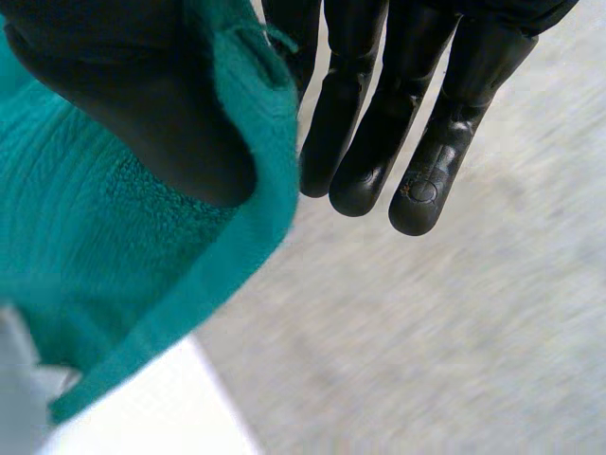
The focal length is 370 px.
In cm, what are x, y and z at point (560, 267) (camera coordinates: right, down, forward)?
(39.3, 6.5, 55.7)

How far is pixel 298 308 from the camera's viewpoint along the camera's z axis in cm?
60.6

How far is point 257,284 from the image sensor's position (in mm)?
617

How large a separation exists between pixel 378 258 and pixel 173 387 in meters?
0.358

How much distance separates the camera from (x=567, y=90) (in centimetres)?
56.5

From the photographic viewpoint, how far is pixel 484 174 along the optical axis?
1.893 feet

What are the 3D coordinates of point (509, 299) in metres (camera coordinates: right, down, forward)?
(0.320, 0.114, 0.565)

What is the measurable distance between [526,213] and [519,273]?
0.302 ft

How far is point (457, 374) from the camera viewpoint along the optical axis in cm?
57.0

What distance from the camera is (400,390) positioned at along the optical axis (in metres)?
0.580

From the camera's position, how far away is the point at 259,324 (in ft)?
2.012

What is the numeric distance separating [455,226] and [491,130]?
0.523 ft

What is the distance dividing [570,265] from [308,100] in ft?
1.572

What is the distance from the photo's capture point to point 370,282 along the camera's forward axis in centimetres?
59.3

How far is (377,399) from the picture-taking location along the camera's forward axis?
584mm

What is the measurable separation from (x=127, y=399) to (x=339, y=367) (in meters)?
0.309

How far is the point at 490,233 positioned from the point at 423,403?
11.09 inches

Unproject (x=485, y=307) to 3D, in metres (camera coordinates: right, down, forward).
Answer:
(0.285, 0.127, 0.569)
